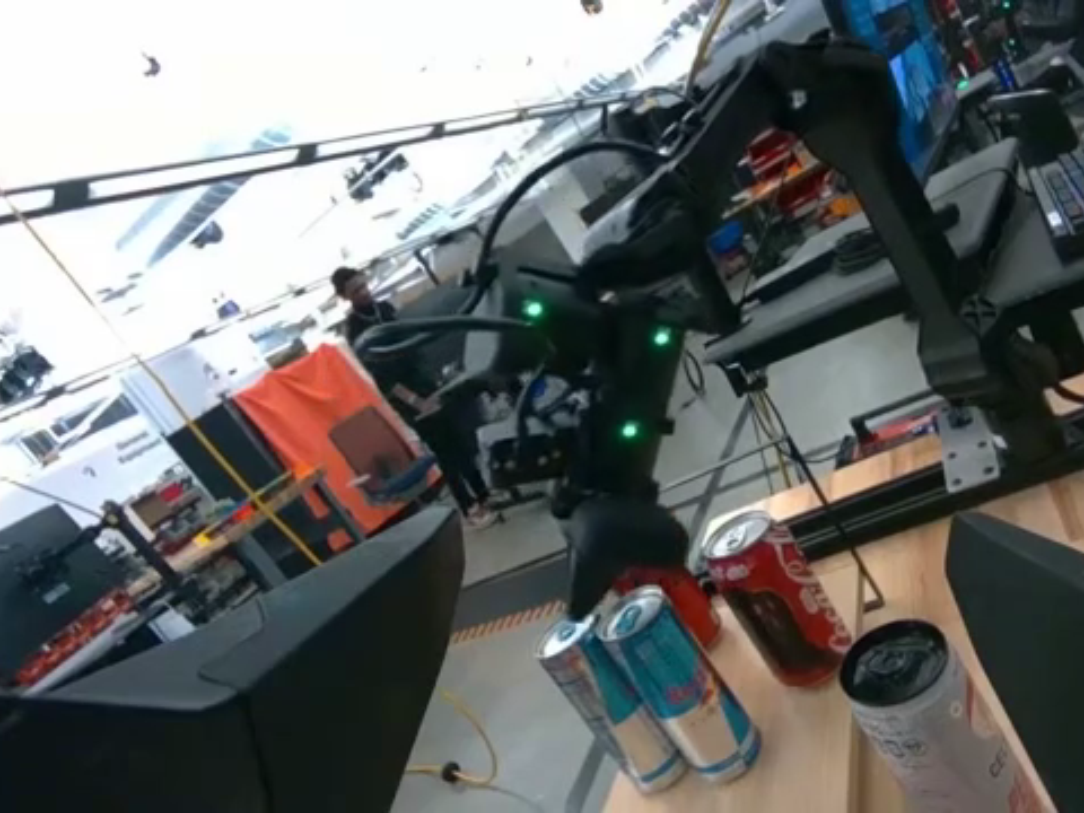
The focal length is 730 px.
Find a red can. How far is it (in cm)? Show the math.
Pixel: (782, 608)
Edge pixels: (729, 520), (826, 678)
Size in pixels = √((826 - 729)² + (678 - 520)²) = 185 px
True size ≈ 13.0 cm
Distance = focal length · true size / size in pixels = 730 · 13.0 / 185 = 51.3 cm
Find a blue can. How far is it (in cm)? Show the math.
Pixel: (572, 653)
Edge pixels: (586, 721), (634, 691)
Size in pixels = √((634 - 586)² + (721 - 691)²) = 57 px
True size ≈ 4.0 cm
Distance = focal length · true size / size in pixels = 730 · 4.0 / 57 = 51.2 cm
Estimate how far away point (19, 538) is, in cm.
262.0
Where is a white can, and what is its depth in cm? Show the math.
Pixel: (918, 707)
Edge pixels: (885, 760), (983, 704)
Size in pixels = √((983 - 885)² + (760 - 704)²) = 113 px
True size ≈ 5.2 cm
Distance = focal length · true size / size in pixels = 730 · 5.2 / 113 = 33.6 cm
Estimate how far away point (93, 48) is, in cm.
329.5
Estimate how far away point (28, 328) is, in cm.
389.7
